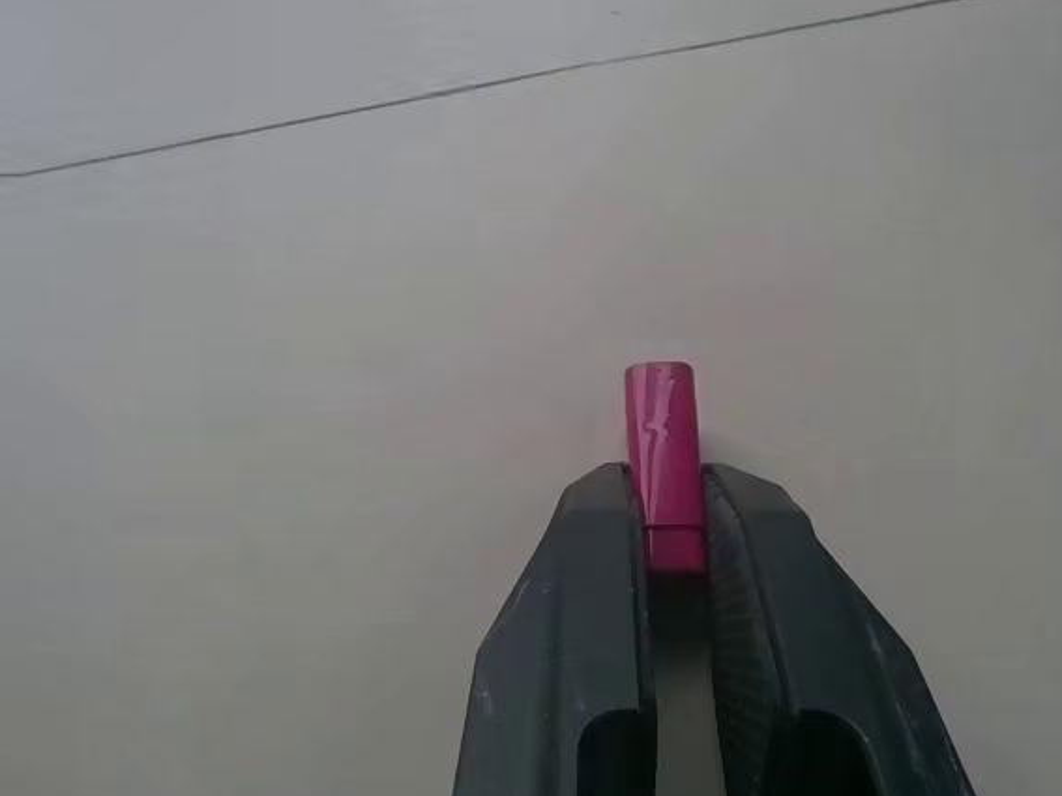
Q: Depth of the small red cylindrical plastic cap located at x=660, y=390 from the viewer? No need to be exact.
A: In this image, the depth of the small red cylindrical plastic cap located at x=660, y=390 is roughly 10 cm.
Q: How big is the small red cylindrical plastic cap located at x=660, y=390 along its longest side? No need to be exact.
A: Measured along its longest side, the small red cylindrical plastic cap located at x=660, y=390 is about 3 cm.
